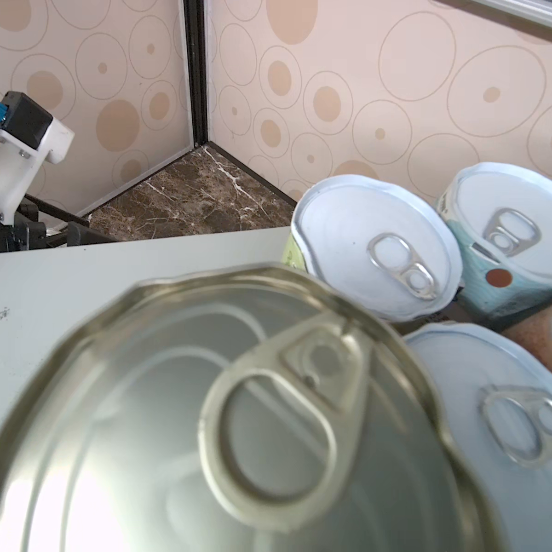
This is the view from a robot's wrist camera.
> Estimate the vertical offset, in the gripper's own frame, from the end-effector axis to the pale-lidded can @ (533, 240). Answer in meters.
Move 0.035 meters up.
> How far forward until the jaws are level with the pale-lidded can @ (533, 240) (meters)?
About 0.074 meters along the axis.
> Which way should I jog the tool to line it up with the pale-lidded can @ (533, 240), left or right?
It's right for the pale-lidded can @ (533, 240).
